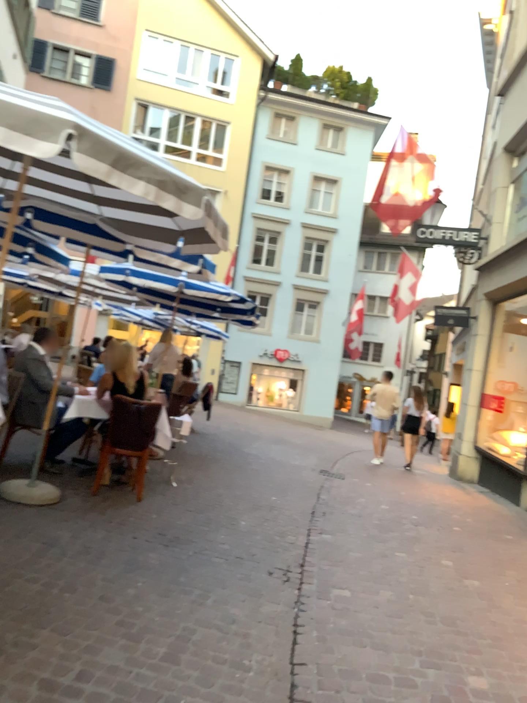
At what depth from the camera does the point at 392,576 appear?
13.5 ft

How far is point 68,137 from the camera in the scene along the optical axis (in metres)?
1.94

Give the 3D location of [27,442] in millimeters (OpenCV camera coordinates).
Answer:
(-1867, 780, 4668)

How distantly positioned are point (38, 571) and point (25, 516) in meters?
0.95

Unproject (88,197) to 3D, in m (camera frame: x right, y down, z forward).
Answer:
(-1.07, -0.89, 3.60)

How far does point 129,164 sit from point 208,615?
231 centimetres

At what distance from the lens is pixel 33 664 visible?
7.73 feet

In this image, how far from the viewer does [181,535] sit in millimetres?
4285

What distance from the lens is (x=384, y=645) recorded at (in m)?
3.06

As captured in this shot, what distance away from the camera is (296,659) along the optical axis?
2822mm

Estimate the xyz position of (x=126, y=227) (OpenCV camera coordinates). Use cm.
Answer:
(-86, -73, 369)

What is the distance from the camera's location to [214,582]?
11.7ft

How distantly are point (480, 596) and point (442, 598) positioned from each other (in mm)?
333

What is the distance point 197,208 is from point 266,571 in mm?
2573

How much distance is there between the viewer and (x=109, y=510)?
14.9ft

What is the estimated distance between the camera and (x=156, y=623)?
290 centimetres
